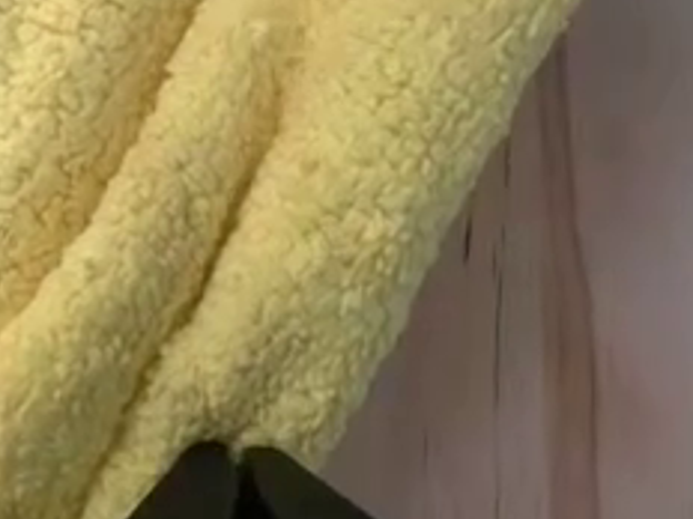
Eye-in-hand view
Compare the surface at (667, 329) with the surface at (67, 34): which one is closer to the camera?
Answer:
surface at (67, 34)
depth of the surface at (655, 117) relative to the surface at (318, 350), how much more
Give it in centimetres. Digits only.
Answer:
5.7
Tell me if the surface at (350, 40) is beyond 30 cm from the camera. Return a boolean.
Answer:
False
Distance of the surface at (661, 475) from the lens (centimetres)? Digits only.
Answer:
15.7
camera to the surface at (548, 335) distance pls
Give it in centimetres. Digits only.
Answer:
14.9
